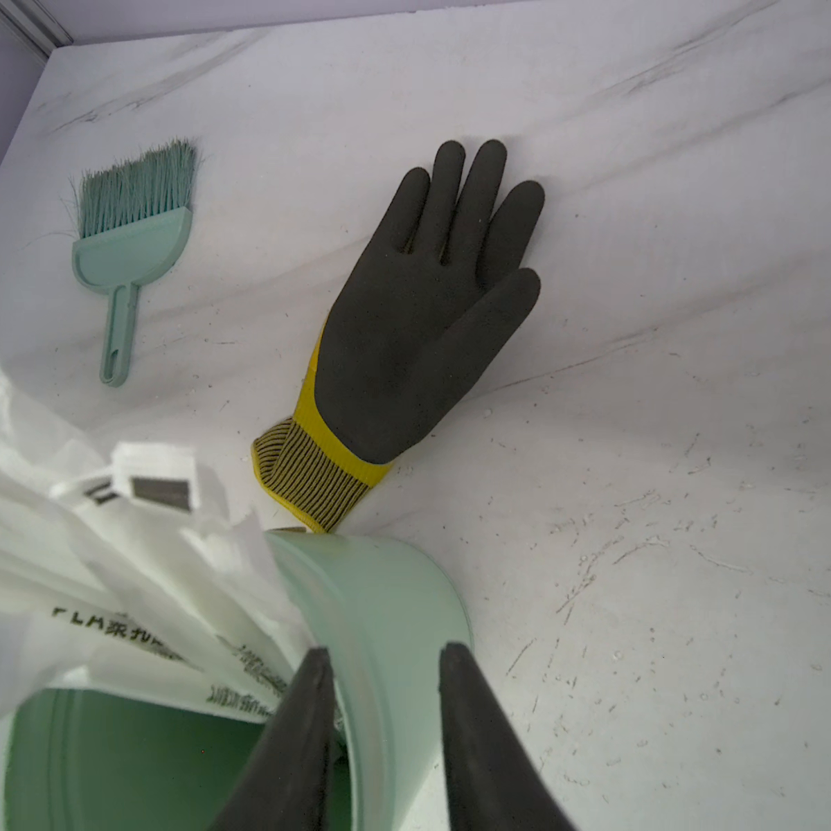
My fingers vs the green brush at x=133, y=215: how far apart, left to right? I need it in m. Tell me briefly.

Probably 0.213 meters left.

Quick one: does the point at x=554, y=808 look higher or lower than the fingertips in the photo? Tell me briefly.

In the photo, the point at x=554, y=808 appears lower than the fingertips.

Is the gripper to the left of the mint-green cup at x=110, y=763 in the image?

no

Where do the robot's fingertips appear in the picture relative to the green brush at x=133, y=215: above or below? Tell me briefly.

In the picture, the robot's fingertips are below the green brush at x=133, y=215.

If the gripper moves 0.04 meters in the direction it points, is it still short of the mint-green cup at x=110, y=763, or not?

no

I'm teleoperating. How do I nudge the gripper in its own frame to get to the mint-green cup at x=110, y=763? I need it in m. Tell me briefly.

It's 0.085 meters left, 0.069 meters down and 0.020 meters forward.

